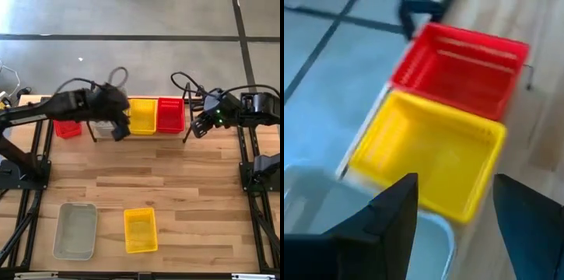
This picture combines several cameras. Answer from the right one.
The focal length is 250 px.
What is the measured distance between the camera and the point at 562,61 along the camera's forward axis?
39.7cm

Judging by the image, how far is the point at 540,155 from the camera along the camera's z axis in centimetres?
34.8

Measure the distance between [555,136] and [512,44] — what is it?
5.75 inches

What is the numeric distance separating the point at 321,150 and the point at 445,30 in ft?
3.71

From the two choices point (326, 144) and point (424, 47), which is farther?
point (326, 144)

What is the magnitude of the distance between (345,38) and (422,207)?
159.8 cm

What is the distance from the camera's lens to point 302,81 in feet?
5.12

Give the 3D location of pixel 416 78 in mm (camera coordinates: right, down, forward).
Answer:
(-11, -93, 381)

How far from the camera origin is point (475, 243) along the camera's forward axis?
0.33 meters

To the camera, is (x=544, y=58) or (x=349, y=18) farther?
(x=349, y=18)

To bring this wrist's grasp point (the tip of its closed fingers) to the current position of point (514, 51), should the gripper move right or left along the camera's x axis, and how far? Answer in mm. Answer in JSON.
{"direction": "right", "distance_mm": 116}

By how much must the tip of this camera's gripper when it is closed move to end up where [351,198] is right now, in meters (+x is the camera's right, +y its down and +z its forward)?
(-0.106, 0.053, 0.209)

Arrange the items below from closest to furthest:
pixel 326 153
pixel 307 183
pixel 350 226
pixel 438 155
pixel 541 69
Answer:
pixel 350 226 < pixel 307 183 < pixel 438 155 < pixel 541 69 < pixel 326 153

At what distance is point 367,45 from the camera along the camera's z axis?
155.3cm

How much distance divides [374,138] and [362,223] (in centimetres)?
27.2

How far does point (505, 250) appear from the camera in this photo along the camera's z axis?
12.28 inches

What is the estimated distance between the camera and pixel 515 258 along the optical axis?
82mm

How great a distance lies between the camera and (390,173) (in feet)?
1.16

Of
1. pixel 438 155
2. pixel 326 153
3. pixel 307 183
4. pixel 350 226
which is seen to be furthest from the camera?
pixel 326 153

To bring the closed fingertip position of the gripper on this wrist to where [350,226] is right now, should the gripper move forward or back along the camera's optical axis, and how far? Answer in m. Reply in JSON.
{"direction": "back", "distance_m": 0.045}

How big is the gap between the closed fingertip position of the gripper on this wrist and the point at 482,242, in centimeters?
25.0

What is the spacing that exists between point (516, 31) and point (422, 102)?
9.84 inches

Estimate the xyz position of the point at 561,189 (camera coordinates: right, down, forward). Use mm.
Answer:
(183, 66, 323)

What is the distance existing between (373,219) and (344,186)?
0.874ft

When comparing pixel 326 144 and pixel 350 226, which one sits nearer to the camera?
pixel 350 226

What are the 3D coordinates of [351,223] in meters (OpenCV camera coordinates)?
(-0.018, 0.021, 0.065)

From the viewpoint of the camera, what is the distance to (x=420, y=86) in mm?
392
